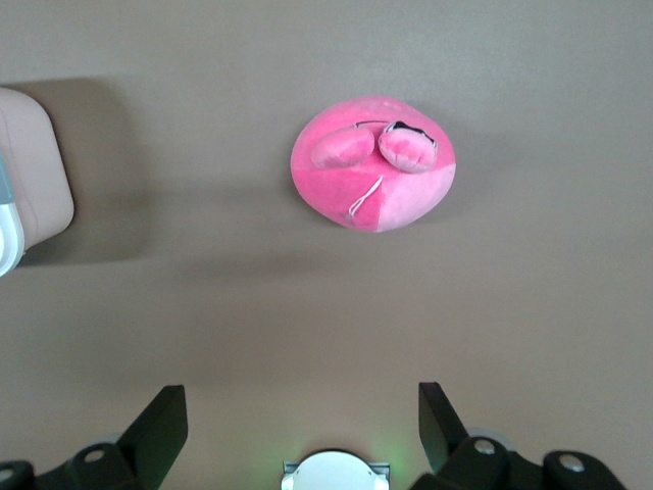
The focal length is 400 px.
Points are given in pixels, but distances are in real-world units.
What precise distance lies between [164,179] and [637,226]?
2.130 ft

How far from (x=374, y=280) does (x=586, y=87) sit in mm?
363

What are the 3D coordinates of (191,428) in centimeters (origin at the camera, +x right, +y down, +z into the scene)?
(-23.8, 31.4, 67.9)

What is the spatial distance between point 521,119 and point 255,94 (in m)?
0.342

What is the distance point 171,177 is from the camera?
54.8 centimetres

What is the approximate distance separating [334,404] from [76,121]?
567 mm

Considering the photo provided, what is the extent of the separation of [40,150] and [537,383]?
76.7 cm

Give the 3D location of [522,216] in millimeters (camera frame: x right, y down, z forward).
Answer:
(264, -40, 534)

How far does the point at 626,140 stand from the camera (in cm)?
49.7

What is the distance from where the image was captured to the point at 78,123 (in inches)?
20.96

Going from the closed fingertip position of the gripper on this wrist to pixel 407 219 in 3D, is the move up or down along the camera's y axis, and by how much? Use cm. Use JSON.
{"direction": "up", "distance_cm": 8.9}

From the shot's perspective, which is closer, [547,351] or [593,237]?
[593,237]

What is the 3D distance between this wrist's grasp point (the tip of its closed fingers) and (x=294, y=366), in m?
0.485

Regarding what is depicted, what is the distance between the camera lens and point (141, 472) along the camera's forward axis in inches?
4.56

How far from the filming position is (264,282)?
58.7cm

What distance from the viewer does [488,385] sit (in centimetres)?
61.7

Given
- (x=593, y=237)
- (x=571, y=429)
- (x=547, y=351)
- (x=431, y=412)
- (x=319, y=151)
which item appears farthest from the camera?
(x=571, y=429)

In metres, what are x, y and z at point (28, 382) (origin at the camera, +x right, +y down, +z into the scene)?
(-0.516, 0.232, 0.670)

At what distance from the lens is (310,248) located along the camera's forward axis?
0.567 metres

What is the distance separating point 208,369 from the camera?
63.9 centimetres

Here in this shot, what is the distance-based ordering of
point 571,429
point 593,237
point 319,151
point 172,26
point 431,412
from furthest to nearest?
point 571,429 > point 593,237 > point 172,26 > point 319,151 > point 431,412

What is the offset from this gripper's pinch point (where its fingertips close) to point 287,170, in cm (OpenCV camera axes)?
(-4.6, -16.2, 37.2)

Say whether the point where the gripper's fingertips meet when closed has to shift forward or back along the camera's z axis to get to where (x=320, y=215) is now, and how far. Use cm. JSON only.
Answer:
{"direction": "forward", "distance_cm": 38.8}

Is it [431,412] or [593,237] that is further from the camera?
[593,237]

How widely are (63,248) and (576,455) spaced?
678 millimetres

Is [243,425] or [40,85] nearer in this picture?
[40,85]

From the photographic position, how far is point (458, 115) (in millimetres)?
501
